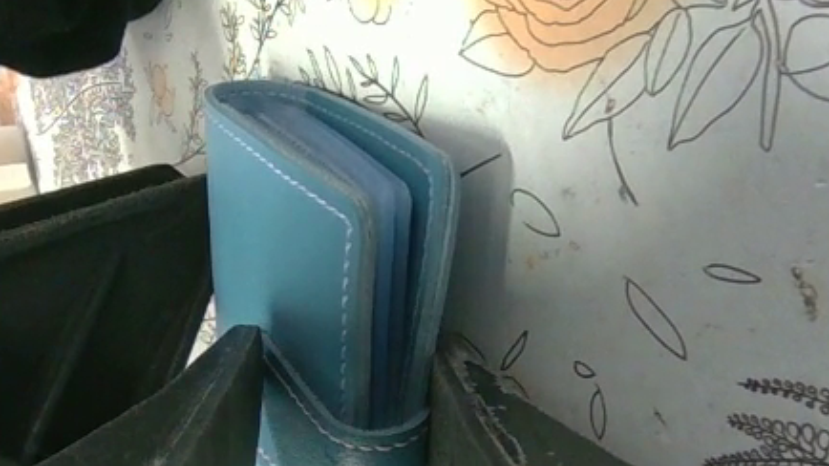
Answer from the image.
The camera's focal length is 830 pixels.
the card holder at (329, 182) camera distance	12.8 centimetres
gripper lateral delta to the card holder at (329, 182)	Left 0.2 centimetres
